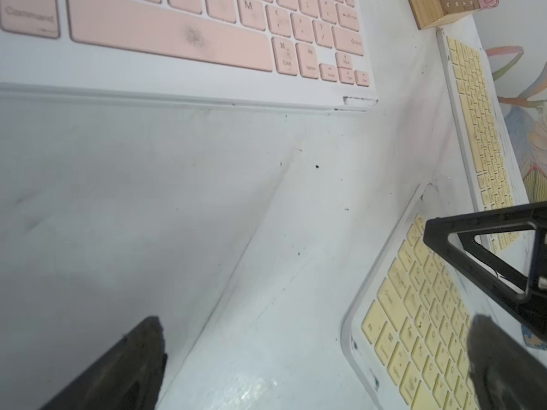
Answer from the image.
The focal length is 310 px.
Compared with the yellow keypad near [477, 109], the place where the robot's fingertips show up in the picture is lower.
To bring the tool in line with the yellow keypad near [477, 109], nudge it right.
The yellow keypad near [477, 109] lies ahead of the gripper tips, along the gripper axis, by 298 millimeters.
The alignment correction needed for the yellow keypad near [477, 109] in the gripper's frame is 192 millimeters right and 31 millimeters down.
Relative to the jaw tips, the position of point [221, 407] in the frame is lower.
